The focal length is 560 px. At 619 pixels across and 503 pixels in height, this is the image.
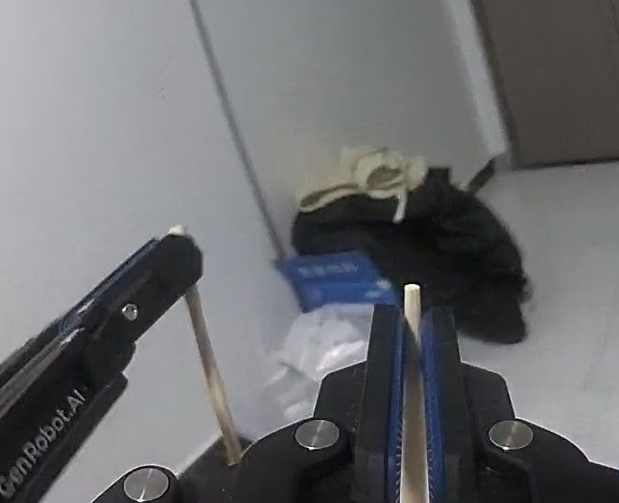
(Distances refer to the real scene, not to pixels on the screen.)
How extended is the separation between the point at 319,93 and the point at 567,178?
3.980 ft

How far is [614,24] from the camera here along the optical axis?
1839 mm

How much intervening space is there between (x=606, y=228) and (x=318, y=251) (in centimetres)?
100.5

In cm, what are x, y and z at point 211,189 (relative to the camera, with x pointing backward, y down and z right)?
(-128.4, -13.9, -23.2)

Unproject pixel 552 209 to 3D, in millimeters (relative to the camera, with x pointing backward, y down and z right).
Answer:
(-1915, -144, 898)

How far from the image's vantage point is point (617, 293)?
130.9 centimetres

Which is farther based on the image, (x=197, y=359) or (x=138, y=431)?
(x=197, y=359)

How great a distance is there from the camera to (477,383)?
9.6 centimetres

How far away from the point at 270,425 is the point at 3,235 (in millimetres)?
676

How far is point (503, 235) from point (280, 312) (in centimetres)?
59.3

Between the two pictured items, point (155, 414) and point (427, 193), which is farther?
point (427, 193)

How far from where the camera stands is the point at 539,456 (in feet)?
0.25

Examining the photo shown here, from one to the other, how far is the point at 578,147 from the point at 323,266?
1.54 m

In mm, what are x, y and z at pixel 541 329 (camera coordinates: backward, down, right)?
(-1318, 211, 581)

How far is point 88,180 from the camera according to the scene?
105.5 cm

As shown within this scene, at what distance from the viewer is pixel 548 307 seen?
139.2 centimetres

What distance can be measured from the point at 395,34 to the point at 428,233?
3.136 ft

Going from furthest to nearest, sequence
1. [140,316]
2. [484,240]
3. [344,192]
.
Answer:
[344,192] → [484,240] → [140,316]

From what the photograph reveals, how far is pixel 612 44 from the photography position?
1.89 meters

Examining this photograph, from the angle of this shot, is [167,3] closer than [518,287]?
Yes

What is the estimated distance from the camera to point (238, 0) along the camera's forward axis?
1.33 meters

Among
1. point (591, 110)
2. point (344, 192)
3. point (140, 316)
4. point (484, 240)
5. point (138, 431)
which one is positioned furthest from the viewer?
point (591, 110)

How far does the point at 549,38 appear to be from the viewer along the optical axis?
205.2cm
